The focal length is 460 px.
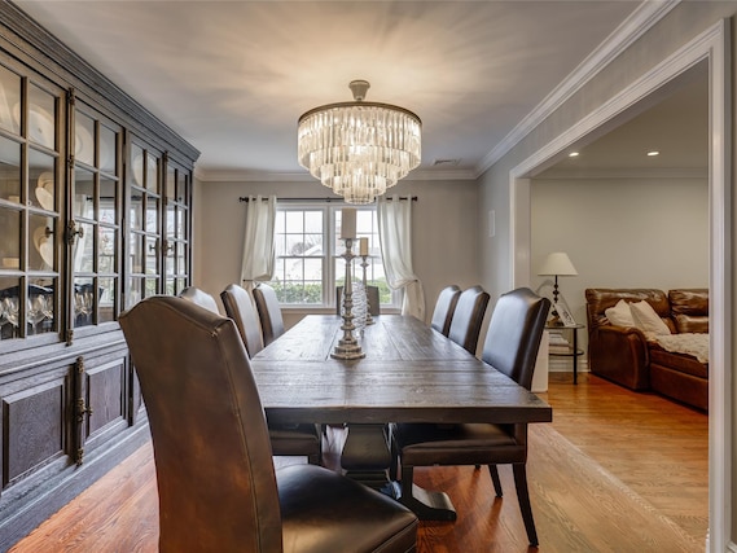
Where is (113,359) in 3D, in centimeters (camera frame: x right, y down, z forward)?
(-157, 51, 276)

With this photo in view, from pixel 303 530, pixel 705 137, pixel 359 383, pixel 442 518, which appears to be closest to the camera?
pixel 303 530

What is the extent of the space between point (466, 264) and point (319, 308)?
184 cm

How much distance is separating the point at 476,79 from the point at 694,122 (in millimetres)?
2061

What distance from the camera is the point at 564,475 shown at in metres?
2.53

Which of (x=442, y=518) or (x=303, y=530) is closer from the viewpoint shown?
(x=303, y=530)

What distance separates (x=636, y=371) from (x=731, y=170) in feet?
10.5

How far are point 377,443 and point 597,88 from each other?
91.3 inches

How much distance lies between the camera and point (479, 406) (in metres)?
1.31

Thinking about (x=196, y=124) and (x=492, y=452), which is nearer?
(x=492, y=452)

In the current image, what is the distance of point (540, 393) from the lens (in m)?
4.29

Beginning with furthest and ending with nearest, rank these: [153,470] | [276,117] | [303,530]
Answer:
[276,117] > [153,470] > [303,530]

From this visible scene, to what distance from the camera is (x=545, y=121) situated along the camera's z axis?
3407 mm

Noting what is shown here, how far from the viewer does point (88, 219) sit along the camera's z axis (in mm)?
2556

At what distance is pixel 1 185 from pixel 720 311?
2966 mm

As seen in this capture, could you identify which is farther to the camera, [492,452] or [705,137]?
[705,137]

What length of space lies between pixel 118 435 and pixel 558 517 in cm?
251

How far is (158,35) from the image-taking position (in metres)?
2.26

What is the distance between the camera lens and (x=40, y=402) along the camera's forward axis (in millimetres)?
2092

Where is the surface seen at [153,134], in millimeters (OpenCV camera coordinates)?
(-1635, -1082, 3413)

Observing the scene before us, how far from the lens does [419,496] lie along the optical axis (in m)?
2.13

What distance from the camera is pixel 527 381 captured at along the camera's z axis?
1.86m

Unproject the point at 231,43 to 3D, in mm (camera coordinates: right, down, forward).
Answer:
(-711, -1205, 2339)
